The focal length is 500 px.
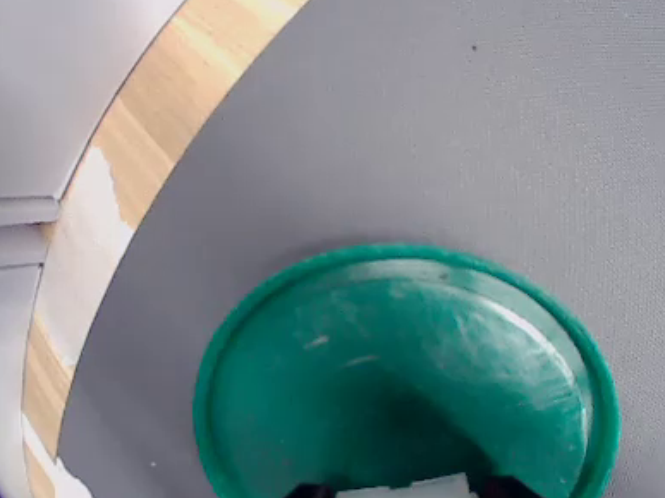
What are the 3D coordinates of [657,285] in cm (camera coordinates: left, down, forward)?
(-6.3, 0.8, 7.6)

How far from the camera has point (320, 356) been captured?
9.1 cm

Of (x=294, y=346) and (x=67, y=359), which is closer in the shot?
(x=294, y=346)

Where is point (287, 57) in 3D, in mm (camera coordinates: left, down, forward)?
(11, -40, 95)

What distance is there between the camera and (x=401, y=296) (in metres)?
0.087

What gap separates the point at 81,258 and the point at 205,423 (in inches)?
2.28

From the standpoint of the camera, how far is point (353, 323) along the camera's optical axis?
0.292 feet

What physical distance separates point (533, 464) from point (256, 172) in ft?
0.270

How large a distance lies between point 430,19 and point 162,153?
67 mm

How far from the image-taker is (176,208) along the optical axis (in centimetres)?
10.3

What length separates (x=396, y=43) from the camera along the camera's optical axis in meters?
0.089

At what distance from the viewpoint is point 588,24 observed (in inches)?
3.07

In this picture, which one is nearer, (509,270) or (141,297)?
(509,270)

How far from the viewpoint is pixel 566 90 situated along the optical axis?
0.080 metres

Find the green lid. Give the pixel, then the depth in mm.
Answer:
(413,388), 87 mm

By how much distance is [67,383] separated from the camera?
0.119 meters

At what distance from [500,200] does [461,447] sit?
49mm
